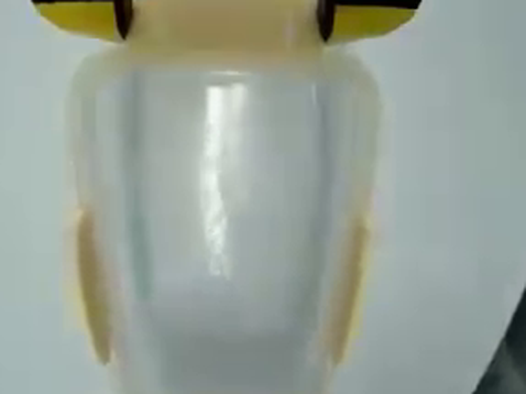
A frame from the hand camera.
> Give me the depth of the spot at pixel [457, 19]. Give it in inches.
7.1 inches.
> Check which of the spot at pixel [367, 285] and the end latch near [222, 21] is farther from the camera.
The spot at pixel [367, 285].
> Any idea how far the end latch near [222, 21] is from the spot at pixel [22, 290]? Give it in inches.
8.7 inches.
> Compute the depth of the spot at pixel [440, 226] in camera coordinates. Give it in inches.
8.8 inches.
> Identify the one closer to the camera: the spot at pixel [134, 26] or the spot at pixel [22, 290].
The spot at pixel [134, 26].
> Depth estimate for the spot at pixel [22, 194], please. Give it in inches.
7.9 inches.
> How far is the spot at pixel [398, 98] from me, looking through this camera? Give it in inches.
7.7 inches.
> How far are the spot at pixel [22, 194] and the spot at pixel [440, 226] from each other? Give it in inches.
10.1 inches.
